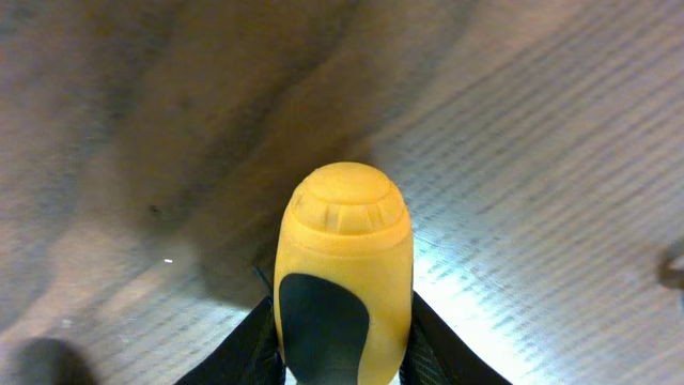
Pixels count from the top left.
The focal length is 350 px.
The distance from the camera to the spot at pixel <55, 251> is 85 millimetres.
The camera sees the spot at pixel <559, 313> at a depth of 107 millimetres.
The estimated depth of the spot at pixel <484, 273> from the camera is 99 millimetres.
